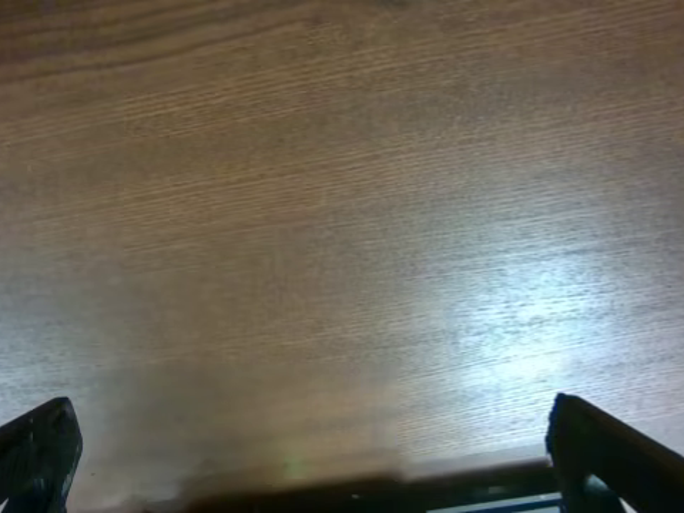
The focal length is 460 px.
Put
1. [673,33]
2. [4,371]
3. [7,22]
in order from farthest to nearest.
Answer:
[4,371], [673,33], [7,22]

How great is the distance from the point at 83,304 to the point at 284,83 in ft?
0.604

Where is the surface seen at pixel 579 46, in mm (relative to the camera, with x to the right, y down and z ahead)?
(123, -110, 250)

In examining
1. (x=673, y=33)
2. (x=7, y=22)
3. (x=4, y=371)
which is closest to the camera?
(x=7, y=22)

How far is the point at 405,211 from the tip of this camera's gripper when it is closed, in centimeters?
19.4

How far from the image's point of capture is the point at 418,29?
0.791ft

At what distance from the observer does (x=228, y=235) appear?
0.889 feet

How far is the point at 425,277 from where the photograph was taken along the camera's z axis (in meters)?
0.288

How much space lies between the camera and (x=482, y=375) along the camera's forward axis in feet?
1.034

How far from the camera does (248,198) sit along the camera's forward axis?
0.867ft

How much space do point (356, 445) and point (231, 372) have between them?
0.104 metres

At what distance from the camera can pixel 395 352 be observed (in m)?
0.305

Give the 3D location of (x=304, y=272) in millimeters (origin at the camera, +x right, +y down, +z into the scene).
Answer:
(-24, 10, 282)

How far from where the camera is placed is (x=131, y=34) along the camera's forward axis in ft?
0.758

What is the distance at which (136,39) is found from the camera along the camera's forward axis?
9.12 inches

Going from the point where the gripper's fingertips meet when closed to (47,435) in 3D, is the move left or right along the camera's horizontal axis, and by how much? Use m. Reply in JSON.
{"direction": "left", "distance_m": 0.046}

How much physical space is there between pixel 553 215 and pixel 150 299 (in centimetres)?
24.9

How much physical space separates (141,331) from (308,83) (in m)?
0.184

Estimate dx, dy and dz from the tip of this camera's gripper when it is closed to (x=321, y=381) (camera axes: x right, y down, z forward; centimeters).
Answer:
(-0.6, 4.9, 21.5)

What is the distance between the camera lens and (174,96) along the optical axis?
0.795 ft

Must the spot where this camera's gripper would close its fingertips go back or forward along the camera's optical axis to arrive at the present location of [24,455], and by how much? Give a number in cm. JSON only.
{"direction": "back", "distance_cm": 2.1}

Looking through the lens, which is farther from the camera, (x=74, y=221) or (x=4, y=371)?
(x=4, y=371)

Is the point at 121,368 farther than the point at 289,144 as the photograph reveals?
Yes

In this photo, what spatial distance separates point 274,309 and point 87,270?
4.64 inches

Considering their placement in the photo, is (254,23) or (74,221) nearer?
(254,23)

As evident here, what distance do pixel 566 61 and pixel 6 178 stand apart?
317 mm

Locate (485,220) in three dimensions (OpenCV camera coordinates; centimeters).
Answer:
(8.3, -2.1, 27.9)
